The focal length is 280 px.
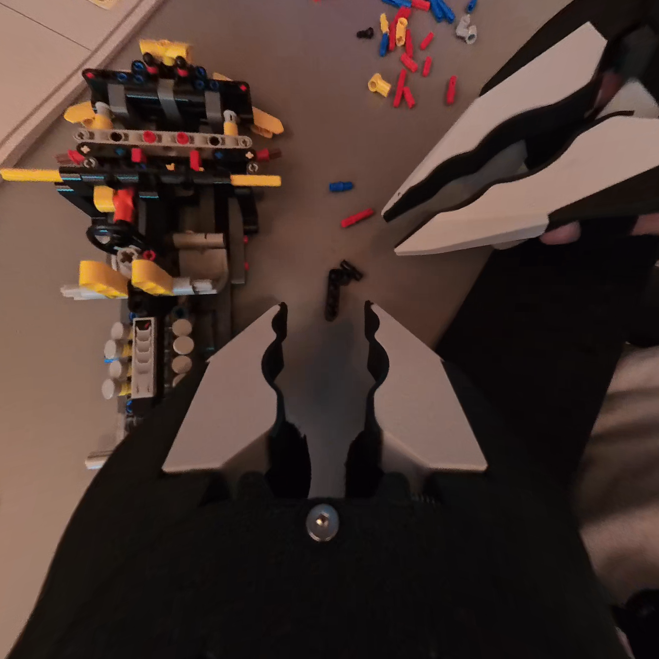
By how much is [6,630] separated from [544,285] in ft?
1.08

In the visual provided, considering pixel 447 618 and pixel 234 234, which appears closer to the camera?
pixel 447 618

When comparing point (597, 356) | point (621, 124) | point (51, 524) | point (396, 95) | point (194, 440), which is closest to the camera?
point (194, 440)

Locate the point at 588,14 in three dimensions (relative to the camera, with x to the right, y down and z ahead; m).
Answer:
(0.100, -0.122, 0.107)

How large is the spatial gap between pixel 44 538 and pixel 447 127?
348 millimetres

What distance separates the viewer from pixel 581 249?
186mm

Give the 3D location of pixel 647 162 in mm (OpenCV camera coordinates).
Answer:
(109, -58, 95)

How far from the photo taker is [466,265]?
19.2cm

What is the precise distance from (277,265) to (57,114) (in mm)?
158

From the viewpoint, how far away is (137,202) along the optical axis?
0.14 meters

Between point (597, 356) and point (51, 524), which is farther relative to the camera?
point (597, 356)

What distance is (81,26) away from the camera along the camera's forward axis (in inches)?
6.93

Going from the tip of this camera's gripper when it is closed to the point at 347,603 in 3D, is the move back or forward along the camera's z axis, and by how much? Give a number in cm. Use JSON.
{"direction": "back", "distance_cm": 11.2}

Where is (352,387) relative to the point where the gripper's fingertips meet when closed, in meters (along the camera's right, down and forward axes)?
(0.014, 0.049, 0.013)

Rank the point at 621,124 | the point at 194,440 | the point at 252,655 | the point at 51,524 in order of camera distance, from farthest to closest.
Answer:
the point at 51,524 > the point at 621,124 > the point at 194,440 > the point at 252,655

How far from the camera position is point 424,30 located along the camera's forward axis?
224 millimetres

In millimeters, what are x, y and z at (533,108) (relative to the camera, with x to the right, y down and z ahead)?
(85, -91, 115)

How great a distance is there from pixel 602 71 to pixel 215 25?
0.770 ft

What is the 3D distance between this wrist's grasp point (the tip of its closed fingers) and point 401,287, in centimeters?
5.7

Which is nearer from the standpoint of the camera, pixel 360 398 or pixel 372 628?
pixel 372 628

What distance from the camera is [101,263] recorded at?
9.6cm

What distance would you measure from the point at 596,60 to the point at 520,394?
150 millimetres

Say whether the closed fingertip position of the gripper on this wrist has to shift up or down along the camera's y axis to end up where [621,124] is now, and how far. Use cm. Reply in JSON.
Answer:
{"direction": "up", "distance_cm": 5.9}

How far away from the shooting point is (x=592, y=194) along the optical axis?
0.10m

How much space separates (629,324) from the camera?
180mm

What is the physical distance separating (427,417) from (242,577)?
52 millimetres

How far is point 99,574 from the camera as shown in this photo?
4.6 cm
